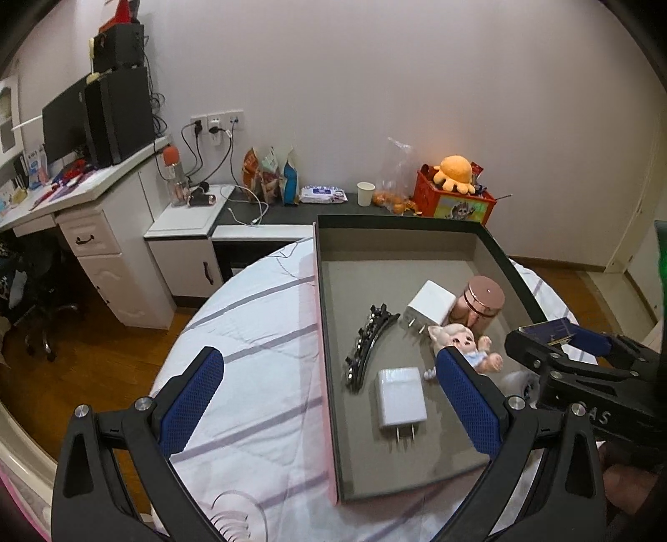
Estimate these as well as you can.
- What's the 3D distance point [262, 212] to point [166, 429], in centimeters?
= 99.5
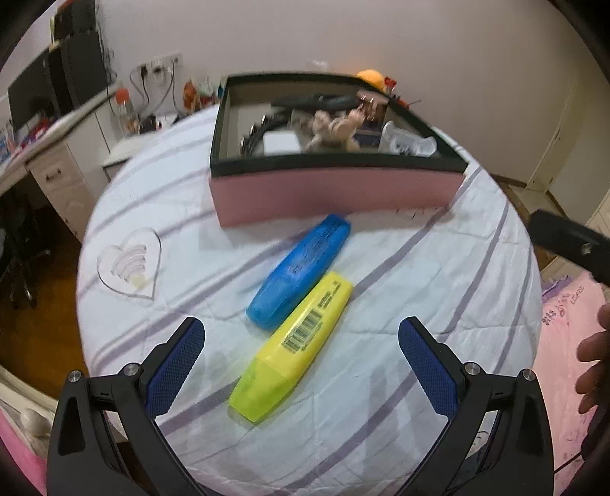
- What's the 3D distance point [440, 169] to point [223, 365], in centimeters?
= 23.0
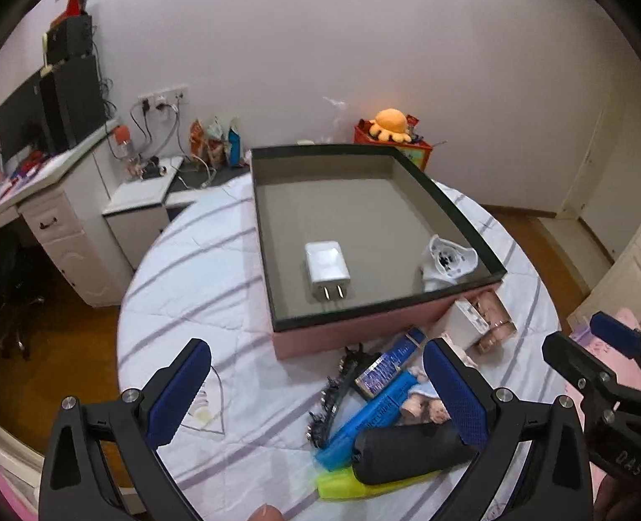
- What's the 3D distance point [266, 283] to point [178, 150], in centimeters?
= 118.3
